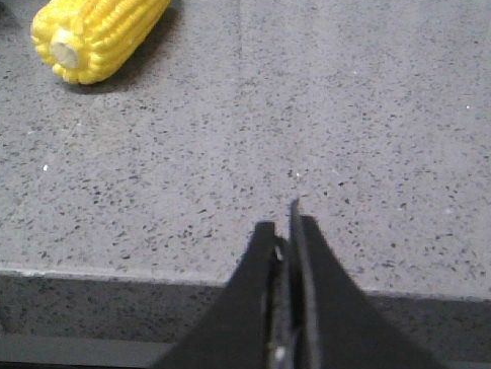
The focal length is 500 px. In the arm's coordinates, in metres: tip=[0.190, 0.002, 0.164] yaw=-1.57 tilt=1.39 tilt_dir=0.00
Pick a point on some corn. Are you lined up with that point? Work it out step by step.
Corn: pixel (90, 28)
Spot straight below the gripper: below the image
Offset right in the image ~ -0.104 m
Offset up in the image ~ 0.172 m
Image right, in the arm's axes = (cos(yaw), sin(yaw)) = (cos(-1.57), sin(-1.57)) = (0.001, -1.000)
Image up, in the arm's axes = (-sin(yaw), cos(yaw)) = (1.000, 0.001)
Move = offset right * image right + offset up * image up = -0.104 * (0.001, -1.000) + 0.172 * (1.000, 0.001) = (0.172, 0.104) m
Goal = tip + move = (0.190, 0.002) + (0.172, 0.104) = (0.362, 0.106) m
Distance to move = sqrt(0.172**2 + 0.104**2) = 0.201 m
Lined up (within 0.02 m)? 0.201 >= 0.02, so no
